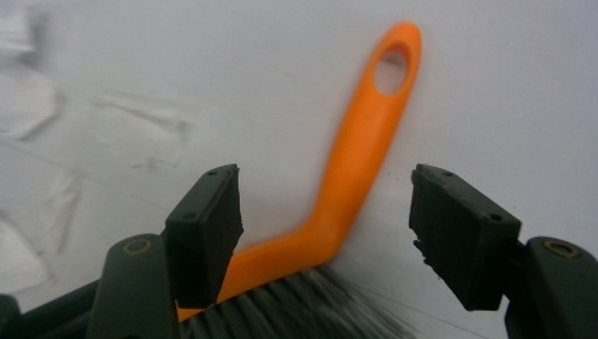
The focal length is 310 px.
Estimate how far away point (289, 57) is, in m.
0.15
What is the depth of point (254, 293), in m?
0.14
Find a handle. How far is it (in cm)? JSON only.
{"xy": [303, 249], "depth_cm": 14.0}
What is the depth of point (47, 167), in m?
0.16
